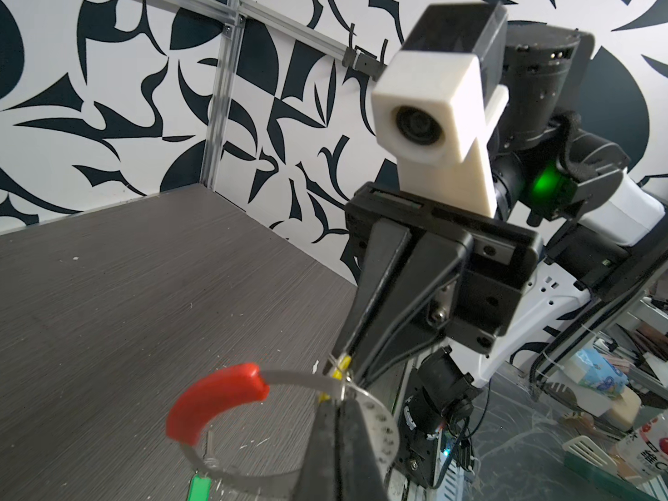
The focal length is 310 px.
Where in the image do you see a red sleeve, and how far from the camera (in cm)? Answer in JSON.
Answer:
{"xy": [214, 399], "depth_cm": 11.7}

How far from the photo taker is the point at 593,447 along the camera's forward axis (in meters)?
0.60

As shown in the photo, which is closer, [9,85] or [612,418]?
[9,85]

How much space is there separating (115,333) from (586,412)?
0.94 meters

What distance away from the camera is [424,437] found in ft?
1.59

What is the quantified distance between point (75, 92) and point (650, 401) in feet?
5.46

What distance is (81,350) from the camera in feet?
1.41

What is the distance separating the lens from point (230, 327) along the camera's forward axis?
54.9 cm

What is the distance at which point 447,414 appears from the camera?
458mm

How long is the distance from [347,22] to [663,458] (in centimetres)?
101.9

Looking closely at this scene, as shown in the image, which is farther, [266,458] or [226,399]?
[266,458]

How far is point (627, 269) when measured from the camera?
13.93 inches

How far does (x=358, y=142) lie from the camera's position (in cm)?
73.6

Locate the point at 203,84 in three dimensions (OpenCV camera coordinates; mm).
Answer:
(-337, -401, 779)

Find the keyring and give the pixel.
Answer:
(294, 379)

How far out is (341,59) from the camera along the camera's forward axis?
66.8 centimetres

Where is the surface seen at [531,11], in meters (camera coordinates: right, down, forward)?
(0.353, -0.402, 0.536)

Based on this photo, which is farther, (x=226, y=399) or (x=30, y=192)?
(x=30, y=192)

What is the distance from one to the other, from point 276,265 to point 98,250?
1.141ft
